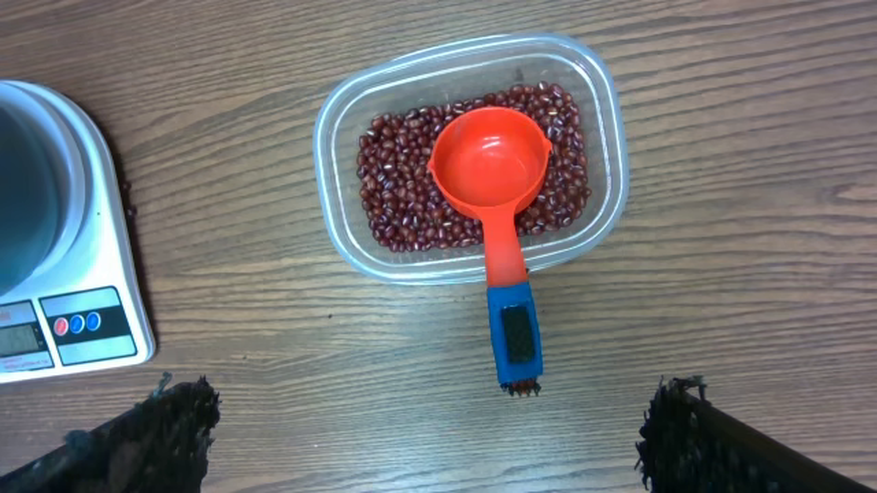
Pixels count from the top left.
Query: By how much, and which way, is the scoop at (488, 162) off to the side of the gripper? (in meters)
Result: Right 0.031 m
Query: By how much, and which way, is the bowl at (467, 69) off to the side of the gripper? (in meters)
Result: Right 0.016 m
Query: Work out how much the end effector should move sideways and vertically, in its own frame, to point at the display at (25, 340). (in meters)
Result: Left 0.316 m; down 0.137 m
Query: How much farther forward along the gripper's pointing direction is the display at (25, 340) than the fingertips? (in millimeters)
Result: 204 mm
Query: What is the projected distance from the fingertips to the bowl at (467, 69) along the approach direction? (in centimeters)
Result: 17.6 cm
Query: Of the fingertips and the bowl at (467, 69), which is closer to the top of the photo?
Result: The bowl at (467, 69)
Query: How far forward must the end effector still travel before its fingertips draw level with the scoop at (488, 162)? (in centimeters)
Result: 19.0 cm
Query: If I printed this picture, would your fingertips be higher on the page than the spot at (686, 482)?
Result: Yes
